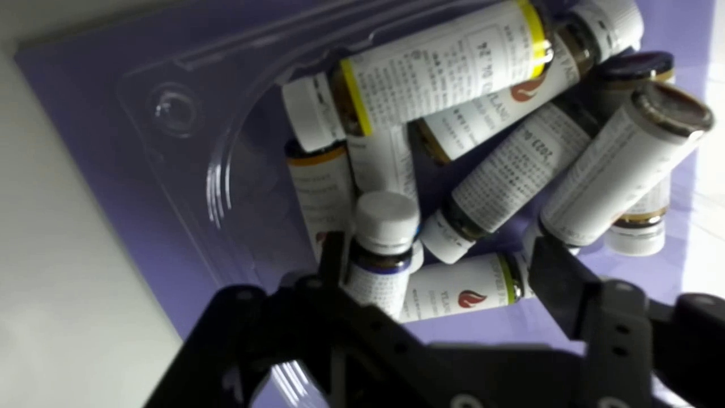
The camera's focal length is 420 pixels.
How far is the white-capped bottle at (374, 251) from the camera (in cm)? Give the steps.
Actual span ≈ 2.3 cm
Edge pixels: (350, 247), (411, 258)
Span in the image = sqrt((411 - 350)^2 + (258 - 247)^2) = 62 px
Distance from the camera = focal length * actual span / span in the image = 420 * 2.3 / 62 = 15.6 cm
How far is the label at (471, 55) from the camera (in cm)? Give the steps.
Actual span ≈ 5.5 cm
Edge pixels: (351, 98), (542, 31)
Span in the image = sqrt((542 - 351)^2 + (98 - 31)^2) = 202 px
Distance from the camera = focal length * actual span / span in the image = 420 * 5.5 / 202 = 11.4 cm
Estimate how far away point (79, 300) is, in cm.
21.8
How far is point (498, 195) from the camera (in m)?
0.16
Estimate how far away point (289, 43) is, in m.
0.16
